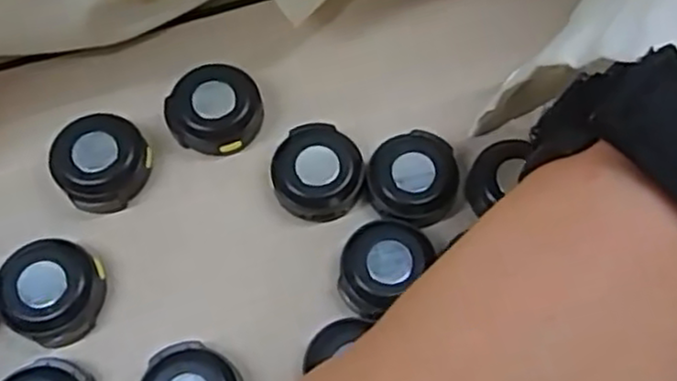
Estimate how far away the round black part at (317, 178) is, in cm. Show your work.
Endpoints: (317, 123), (317, 222)
Actual span ~ 3.2 cm
Span in pixels = 222 - 123 = 99 px
Focal length ~ 730 px
Depth = focal length * actual span / span in pixels = 730 * 3.2 / 99 = 23.6 cm
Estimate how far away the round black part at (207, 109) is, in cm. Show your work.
Endpoints: (163, 109), (263, 109)
Actual span ~ 3.3 cm
Span in pixels = 263 - 163 = 100 px
Depth = focal length * actual span / span in pixels = 730 * 3.3 / 100 = 24.1 cm
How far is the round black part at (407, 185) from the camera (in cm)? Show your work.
Endpoints: (414, 130), (415, 226)
Actual span ~ 3.1 cm
Span in pixels = sqrt((415 - 414)**2 + (226 - 130)**2) = 96 px
Depth = focal length * actual span / span in pixels = 730 * 3.1 / 96 = 23.6 cm
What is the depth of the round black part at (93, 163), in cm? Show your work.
Endpoints: (48, 163), (151, 163)
Actual span ~ 3.3 cm
Span in pixels = 151 - 48 = 103 px
Depth = focal length * actual span / span in pixels = 730 * 3.3 / 103 = 23.4 cm
